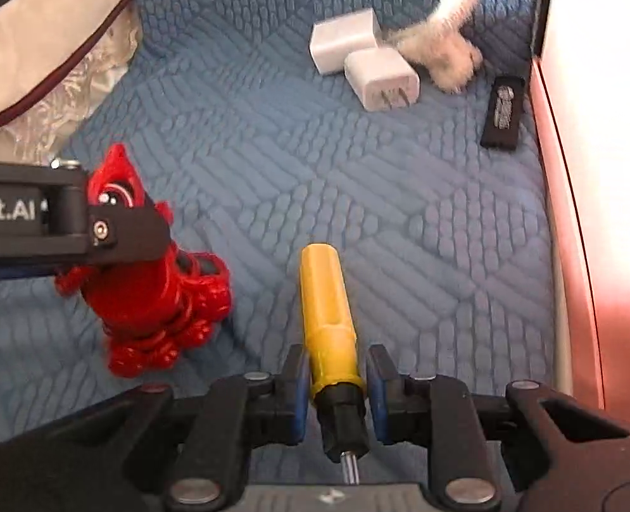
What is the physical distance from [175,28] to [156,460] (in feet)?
1.214

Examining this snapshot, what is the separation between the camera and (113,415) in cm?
7.8

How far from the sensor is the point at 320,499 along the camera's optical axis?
57mm

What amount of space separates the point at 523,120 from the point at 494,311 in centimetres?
14.5

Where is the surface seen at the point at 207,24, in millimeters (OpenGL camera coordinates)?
(-89, 188, -344)

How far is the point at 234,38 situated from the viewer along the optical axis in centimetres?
34.9

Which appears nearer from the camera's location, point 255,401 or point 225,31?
point 255,401

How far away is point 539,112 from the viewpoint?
0.925 feet

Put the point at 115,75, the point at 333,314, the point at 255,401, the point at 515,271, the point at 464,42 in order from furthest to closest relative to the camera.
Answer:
the point at 115,75, the point at 464,42, the point at 515,271, the point at 333,314, the point at 255,401

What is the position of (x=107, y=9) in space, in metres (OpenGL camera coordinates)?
(-0.190, 0.222, -0.354)

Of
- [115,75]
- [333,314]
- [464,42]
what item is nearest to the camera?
[333,314]

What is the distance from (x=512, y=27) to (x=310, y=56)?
0.155m

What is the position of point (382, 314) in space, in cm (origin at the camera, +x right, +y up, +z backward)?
(3.6, -3.1, -24.9)

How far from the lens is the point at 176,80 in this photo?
1.267 feet

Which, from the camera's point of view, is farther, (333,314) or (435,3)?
(435,3)

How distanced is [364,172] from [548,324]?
0.501ft

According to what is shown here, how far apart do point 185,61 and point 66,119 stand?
0.404ft

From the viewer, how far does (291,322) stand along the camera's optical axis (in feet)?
0.823

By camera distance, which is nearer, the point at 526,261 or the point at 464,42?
the point at 526,261

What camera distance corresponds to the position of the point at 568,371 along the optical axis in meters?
0.201

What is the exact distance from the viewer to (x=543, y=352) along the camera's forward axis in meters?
0.208

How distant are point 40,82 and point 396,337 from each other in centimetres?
34.4

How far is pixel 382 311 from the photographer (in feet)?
0.819
